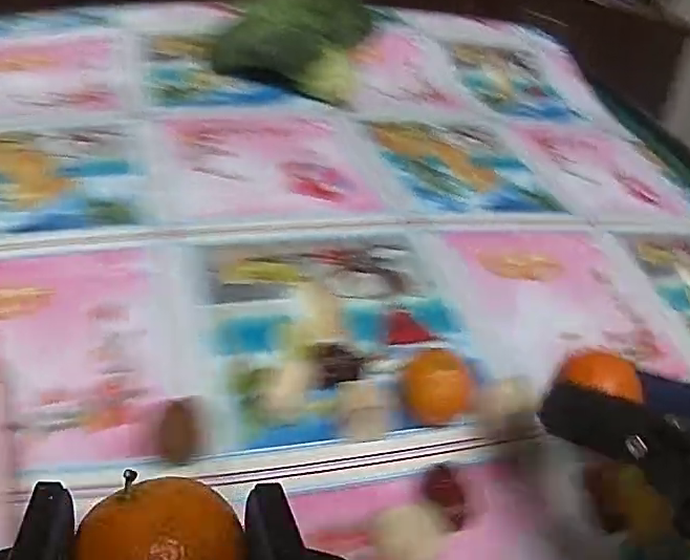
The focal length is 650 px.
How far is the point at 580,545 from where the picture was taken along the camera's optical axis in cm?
23.6

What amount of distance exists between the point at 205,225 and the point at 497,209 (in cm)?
19.4

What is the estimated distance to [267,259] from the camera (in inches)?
13.06

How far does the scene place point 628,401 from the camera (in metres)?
0.183

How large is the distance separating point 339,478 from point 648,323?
0.231 metres

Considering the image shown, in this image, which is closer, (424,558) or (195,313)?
(424,558)

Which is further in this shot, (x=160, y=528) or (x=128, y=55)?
(x=128, y=55)

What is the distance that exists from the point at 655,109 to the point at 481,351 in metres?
1.671

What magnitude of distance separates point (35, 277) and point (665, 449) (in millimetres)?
277

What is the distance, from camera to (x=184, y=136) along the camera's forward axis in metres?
0.419

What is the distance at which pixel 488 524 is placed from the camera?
23.6 centimetres

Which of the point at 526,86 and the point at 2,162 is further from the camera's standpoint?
the point at 526,86

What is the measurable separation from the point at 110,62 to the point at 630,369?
45.9 centimetres

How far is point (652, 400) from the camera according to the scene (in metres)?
0.209

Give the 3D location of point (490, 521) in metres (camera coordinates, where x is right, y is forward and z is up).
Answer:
(0.061, 0.238, -0.091)

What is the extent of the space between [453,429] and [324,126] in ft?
0.878

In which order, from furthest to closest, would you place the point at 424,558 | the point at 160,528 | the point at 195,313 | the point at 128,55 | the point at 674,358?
the point at 128,55 → the point at 674,358 → the point at 195,313 → the point at 424,558 → the point at 160,528

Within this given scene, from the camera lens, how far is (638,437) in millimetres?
172

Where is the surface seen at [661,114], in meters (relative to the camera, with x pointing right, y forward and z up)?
(0.942, 1.677, 0.474)

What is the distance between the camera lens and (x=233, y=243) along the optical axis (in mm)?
336

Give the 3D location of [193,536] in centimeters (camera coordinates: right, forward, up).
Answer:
(-2.5, 10.6, -4.5)

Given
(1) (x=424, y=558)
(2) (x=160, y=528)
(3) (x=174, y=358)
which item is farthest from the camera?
(3) (x=174, y=358)

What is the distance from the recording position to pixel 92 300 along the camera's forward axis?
28.5cm
